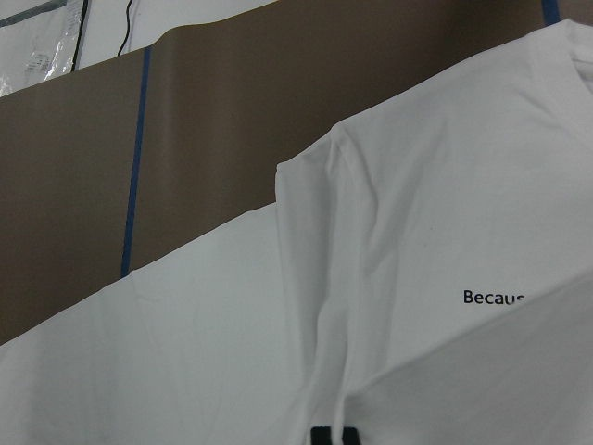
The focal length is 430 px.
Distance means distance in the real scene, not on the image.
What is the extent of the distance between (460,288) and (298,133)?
0.189m

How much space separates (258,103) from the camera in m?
0.411

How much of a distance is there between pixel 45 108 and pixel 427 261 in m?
0.515

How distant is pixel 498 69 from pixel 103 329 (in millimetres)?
422

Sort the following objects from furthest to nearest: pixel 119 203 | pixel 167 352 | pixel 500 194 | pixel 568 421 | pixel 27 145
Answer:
pixel 27 145 → pixel 119 203 → pixel 167 352 → pixel 500 194 → pixel 568 421

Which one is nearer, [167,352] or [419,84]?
[419,84]

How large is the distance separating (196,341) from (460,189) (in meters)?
0.253

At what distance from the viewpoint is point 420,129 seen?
0.338 meters

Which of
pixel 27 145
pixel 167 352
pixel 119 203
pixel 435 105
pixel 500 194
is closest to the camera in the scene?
pixel 500 194

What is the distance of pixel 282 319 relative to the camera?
1.143 feet

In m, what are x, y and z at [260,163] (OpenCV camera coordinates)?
(-0.034, -0.053, 0.393)

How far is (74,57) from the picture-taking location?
2.390 feet

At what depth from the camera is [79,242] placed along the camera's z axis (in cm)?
46.9

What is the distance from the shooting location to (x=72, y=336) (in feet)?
1.440

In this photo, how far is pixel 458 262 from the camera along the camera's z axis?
0.303 m

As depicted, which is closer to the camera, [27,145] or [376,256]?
[376,256]

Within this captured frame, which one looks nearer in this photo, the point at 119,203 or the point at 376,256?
the point at 376,256

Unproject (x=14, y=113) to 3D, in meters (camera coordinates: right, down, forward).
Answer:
(-0.386, -0.147, 0.582)

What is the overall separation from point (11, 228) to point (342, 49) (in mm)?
447

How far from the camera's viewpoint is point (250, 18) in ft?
1.448

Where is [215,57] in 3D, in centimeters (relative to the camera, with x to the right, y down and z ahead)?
(-8.6, -17.2, 44.9)

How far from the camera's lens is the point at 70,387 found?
1.389 ft

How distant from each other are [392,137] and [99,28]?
615 mm
